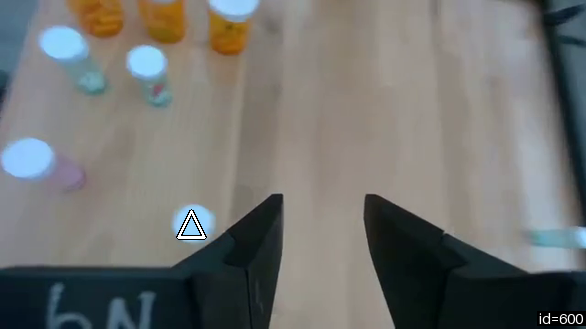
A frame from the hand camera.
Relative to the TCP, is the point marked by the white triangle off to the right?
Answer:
no
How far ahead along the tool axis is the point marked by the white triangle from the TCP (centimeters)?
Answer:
8.2cm
